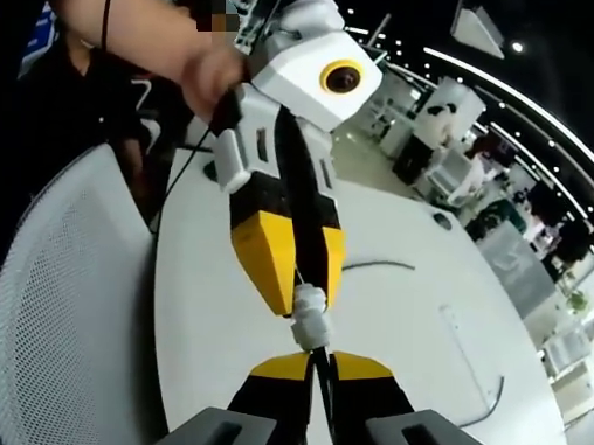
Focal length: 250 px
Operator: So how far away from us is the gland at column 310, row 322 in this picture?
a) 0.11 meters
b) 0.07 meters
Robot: a) 0.11 meters
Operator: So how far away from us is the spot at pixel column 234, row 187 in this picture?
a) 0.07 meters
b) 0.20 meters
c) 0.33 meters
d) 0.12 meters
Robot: d) 0.12 meters
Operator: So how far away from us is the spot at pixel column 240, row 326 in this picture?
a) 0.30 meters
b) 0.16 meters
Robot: a) 0.30 meters
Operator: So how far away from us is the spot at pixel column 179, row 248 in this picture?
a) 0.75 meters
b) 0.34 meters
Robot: b) 0.34 meters
